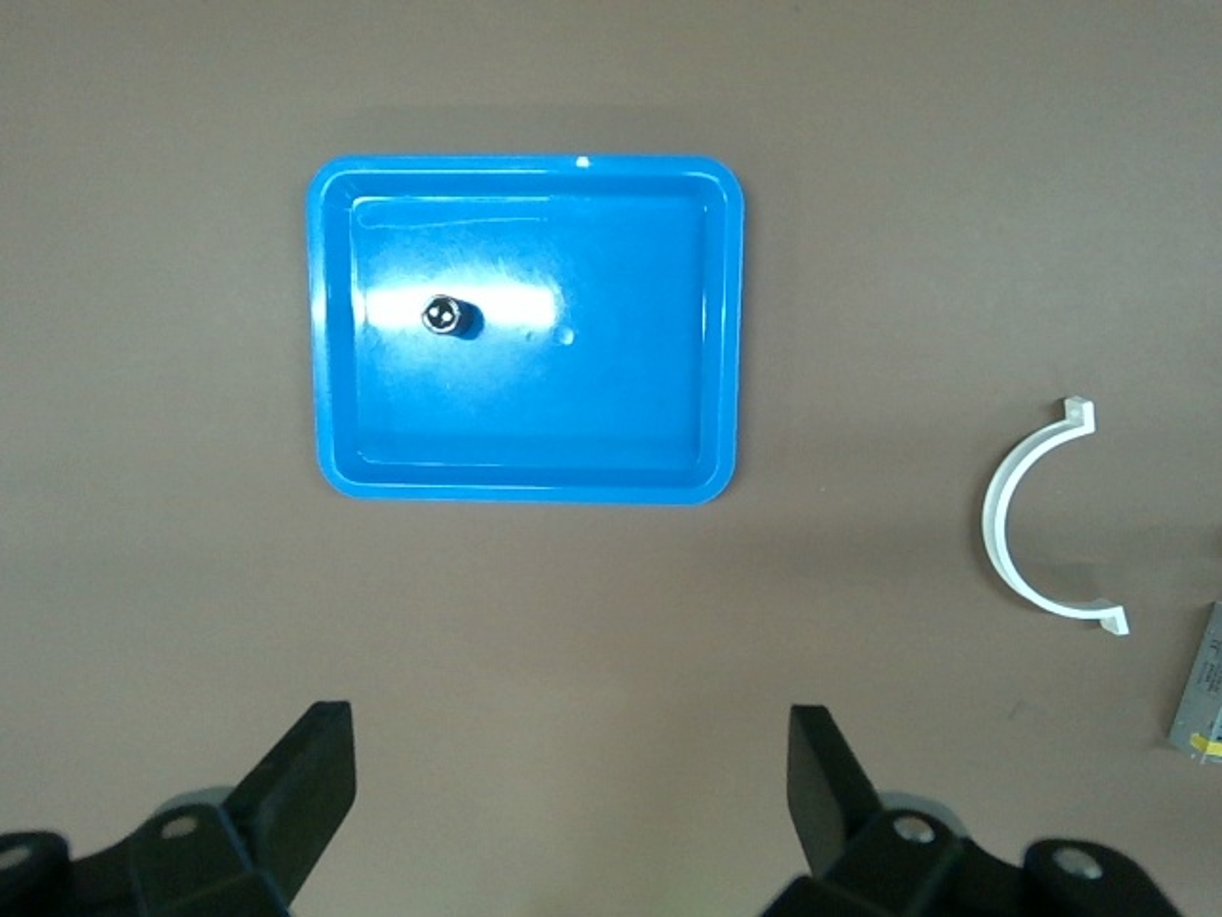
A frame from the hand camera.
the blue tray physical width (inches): 12.9
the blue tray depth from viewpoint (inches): 23.3
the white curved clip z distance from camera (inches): 22.4
